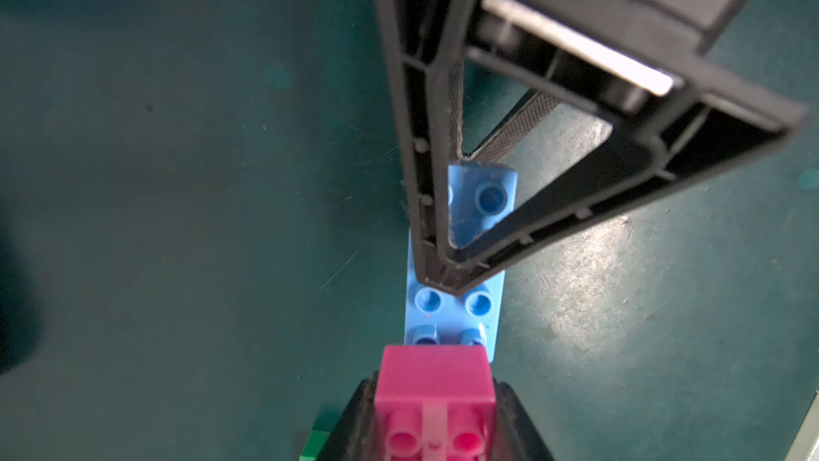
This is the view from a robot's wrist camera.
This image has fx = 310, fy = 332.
If I want the fingers aimed exactly at the long light blue brick at (453, 311), how do I shift them without going forward (inches)? -> 0.2 in right, 0.5 in up.
Please tell me the depth of the long light blue brick at (453, 311) as seen from the camera. [inches] -> 4.3 in.
Current distance from fingertips to the pink brick at (435, 418) (inches)? -> 0.6 in.
